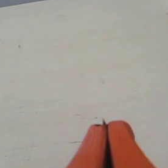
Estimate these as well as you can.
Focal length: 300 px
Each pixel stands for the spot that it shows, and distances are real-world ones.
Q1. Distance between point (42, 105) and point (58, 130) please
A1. I get 5.4 cm.

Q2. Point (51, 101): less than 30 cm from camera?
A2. No.

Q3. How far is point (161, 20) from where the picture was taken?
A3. About 53.6 cm from the camera.

